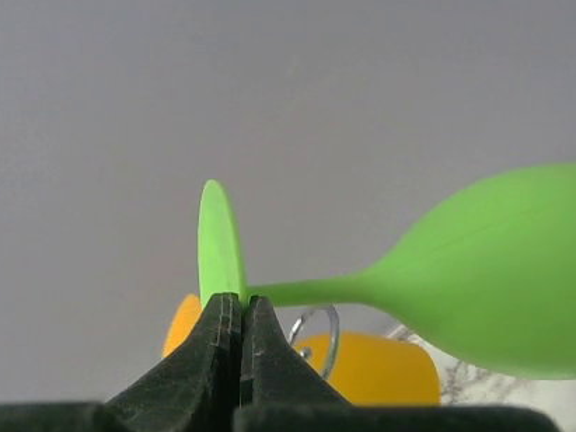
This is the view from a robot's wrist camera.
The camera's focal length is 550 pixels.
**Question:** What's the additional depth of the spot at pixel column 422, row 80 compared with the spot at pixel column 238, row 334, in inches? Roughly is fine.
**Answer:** 15 inches

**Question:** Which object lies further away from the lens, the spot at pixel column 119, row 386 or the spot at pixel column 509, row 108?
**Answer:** The spot at pixel column 119, row 386

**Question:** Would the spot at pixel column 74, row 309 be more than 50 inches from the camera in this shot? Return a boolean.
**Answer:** False

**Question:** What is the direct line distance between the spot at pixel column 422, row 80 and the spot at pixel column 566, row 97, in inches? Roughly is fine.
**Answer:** 6 inches

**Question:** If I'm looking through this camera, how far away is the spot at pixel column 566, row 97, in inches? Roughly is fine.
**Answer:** 21 inches

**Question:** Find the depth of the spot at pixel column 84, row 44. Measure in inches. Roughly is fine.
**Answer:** 17 inches

